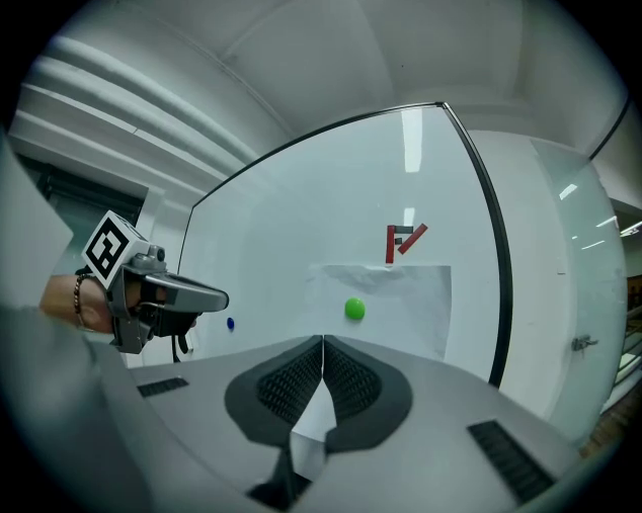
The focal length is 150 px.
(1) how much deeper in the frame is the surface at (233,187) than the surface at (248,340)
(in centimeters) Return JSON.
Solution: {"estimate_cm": 19.5}
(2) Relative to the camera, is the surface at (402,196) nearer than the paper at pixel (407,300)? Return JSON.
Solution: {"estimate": false}
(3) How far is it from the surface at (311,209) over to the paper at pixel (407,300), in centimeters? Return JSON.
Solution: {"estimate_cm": 23.1}
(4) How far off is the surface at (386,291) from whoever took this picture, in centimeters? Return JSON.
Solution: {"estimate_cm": 20.3}
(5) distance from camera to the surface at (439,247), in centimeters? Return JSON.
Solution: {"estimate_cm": 17.9}
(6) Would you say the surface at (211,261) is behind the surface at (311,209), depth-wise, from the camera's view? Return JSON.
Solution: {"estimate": true}
